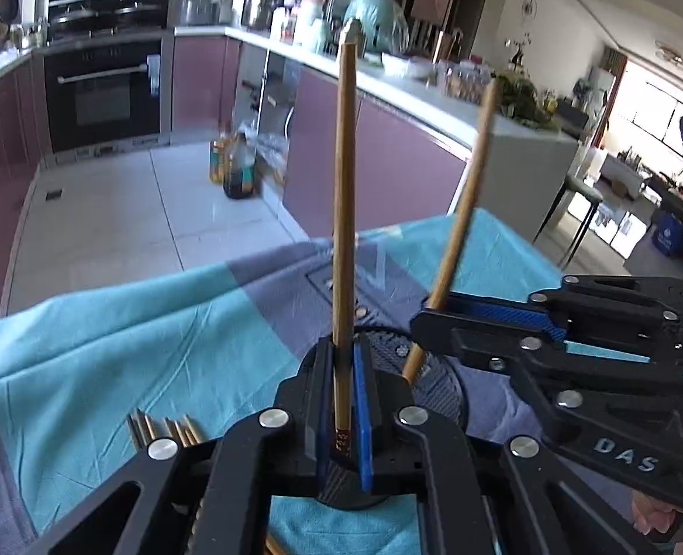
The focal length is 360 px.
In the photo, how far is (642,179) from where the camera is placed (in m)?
3.06

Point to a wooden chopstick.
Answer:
[345, 204]

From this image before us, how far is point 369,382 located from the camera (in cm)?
10.0

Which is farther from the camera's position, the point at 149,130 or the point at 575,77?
the point at 575,77

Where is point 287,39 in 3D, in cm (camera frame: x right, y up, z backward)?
(-26.8, 117.9, -149.7)

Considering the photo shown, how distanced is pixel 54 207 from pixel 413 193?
180.0 cm

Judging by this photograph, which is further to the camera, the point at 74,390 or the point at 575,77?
the point at 575,77

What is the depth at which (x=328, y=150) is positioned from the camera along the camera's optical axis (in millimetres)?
1152

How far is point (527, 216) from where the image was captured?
106.5 centimetres

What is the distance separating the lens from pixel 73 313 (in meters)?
0.27

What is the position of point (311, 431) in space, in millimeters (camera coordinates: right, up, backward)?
(-7, -36, -78)

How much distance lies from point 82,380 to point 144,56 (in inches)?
85.65

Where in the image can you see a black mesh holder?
[429,368]

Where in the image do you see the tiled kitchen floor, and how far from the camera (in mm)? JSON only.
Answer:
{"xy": [113, 222], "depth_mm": 1464}

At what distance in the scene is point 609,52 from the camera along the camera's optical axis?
3716 millimetres

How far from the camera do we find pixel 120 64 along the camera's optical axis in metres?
1.55

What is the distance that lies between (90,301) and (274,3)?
6.508ft

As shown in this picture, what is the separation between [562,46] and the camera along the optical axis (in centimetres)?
372.3

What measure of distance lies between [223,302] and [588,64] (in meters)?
6.66
